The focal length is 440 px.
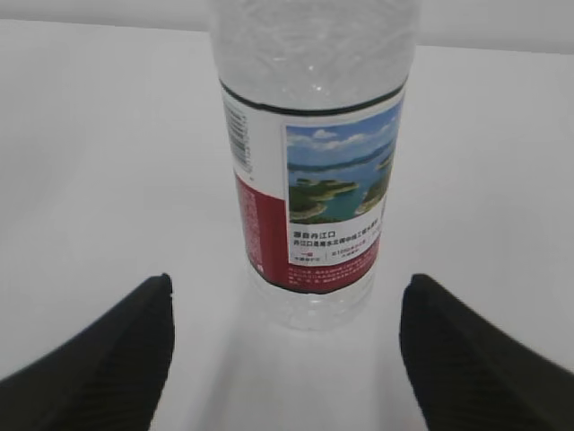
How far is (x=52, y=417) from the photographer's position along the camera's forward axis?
63 millimetres

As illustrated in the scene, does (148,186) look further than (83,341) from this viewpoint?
Yes

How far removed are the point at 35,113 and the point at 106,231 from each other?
0.162 meters

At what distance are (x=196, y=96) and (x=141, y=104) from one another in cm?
4.6

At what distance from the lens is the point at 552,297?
0.728 feet

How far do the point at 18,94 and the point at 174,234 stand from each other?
9.16 inches

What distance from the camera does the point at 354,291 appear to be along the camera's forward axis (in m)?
0.196

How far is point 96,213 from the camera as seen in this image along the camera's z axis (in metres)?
0.276

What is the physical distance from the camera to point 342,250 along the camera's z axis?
0.170 metres

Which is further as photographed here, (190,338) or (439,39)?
(439,39)

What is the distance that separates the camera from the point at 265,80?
12.4cm

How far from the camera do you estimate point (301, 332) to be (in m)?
0.213

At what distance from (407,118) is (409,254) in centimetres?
13.4

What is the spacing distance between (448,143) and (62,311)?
0.868 ft

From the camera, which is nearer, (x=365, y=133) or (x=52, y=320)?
(x=365, y=133)

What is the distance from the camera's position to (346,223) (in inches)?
6.31

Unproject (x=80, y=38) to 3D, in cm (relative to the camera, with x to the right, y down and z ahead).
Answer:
(-21.6, -16.7, 46.0)

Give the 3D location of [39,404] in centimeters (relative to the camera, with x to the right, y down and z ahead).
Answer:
(-3.7, 3.0, 6.5)

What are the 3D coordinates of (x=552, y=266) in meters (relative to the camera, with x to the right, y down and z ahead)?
(0.140, 0.036, 0.236)

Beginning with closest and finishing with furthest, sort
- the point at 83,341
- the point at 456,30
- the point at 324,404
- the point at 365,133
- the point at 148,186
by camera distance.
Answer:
the point at 83,341
the point at 365,133
the point at 324,404
the point at 148,186
the point at 456,30

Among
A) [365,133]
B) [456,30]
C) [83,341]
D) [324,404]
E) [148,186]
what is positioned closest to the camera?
[83,341]

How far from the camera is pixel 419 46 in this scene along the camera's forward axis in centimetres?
42.6

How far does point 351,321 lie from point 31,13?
518 mm
